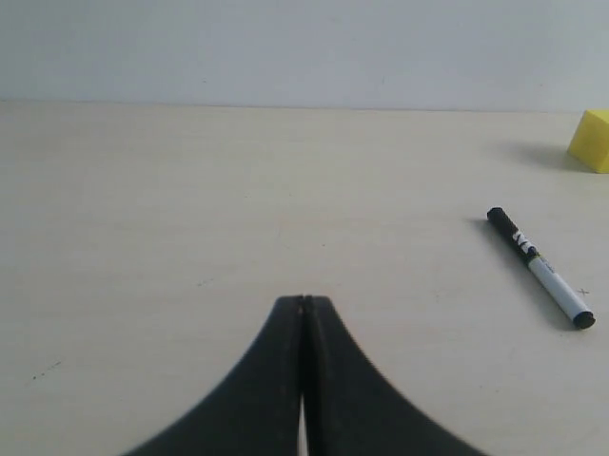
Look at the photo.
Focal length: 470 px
> Work out how far the surface at (370, 174) is from the surface at (120, 72). Give it in cm. Answer in JSON.
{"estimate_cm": 35.9}
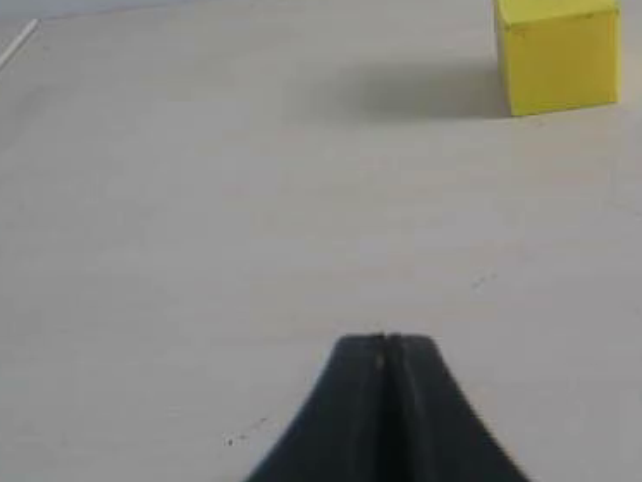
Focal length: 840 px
> Work out how far the surface at (212, 112) is from the surface at (78, 312). Give it in cm. Answer in JSON.
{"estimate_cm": 17.7}
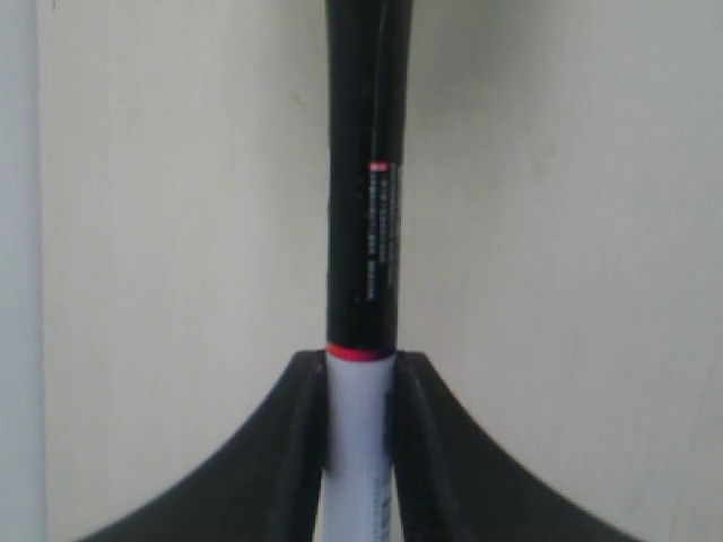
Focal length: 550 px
> Work out how far the surface at (558, 293) is from the surface at (34, 307). Give it in cm. Answer in JSON.
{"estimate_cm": 23.0}
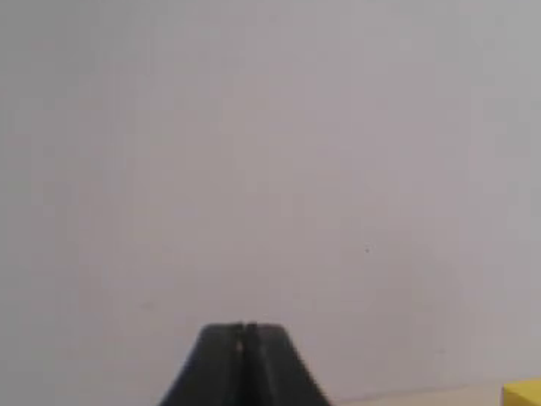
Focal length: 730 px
> Work out how far the surface at (159, 116) is from the surface at (312, 385). Give it in cm. Answer in JSON.
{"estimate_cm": 59.6}
